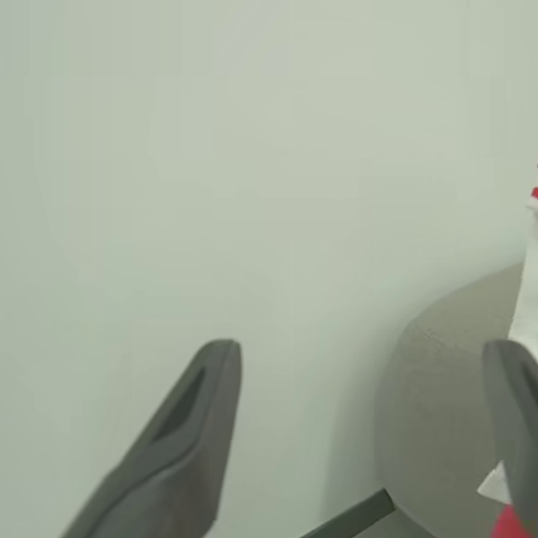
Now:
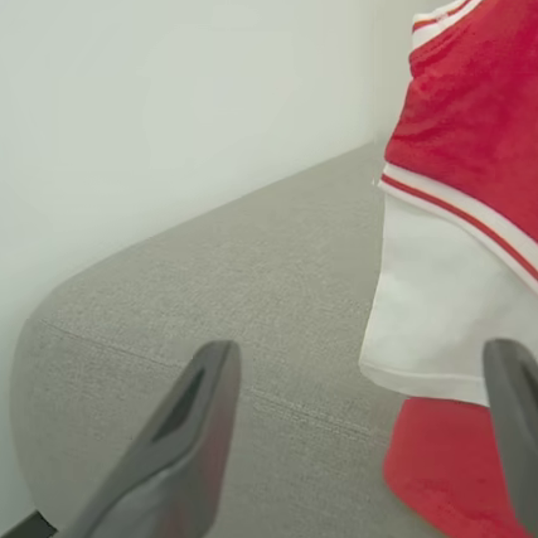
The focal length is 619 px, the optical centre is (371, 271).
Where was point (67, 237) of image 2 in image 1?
[434, 263]
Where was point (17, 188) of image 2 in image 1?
[405, 220]
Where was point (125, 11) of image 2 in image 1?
[502, 70]
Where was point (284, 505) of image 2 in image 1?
out of view
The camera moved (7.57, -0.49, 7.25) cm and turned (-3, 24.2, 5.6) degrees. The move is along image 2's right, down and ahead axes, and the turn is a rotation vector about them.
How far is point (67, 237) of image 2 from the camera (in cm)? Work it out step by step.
Match in image 1: (434, 263)
Lens distortion: small
Without the rotation = (434, 263) rotated by (3, -24.2, -5.6) degrees = (163, 236)
Disparity in x = 163 − 67 = 96 px
Pixels from centre = 163 − 371 = -208 px
Depth = (focal length × move right − pixels from centre × move ahead) ÷ disparity = (619 × 7.57 − (-208) × 7.25) ÷ 96 = (4685.83 − (-1508)) ÷ 96 = 6193.83 ÷ 96 = 64.5 cm
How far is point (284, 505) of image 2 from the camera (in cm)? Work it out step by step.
Match in image 1: out of view, so can't triangulate
Estimated depth ≈ 42.8 cm
